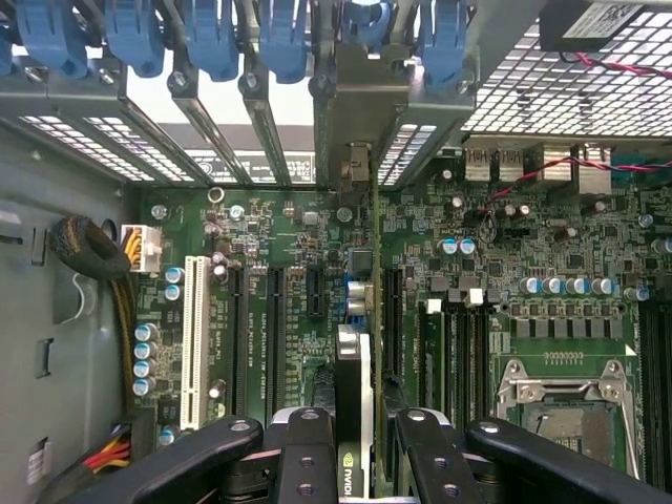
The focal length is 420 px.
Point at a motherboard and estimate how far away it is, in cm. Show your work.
Pixel: (517, 310)
Edges: (140, 306), (658, 328)
Size in pixels = √((658 − 140)² + (328 − 306)²) = 518 px
True size ≈ 28.2 cm
Depth = focal length × true size ÷ size in pixels = 420 × 28.2 ÷ 518 = 22.9 cm
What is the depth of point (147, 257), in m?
0.204
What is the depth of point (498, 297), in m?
0.207
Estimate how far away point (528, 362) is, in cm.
22.3
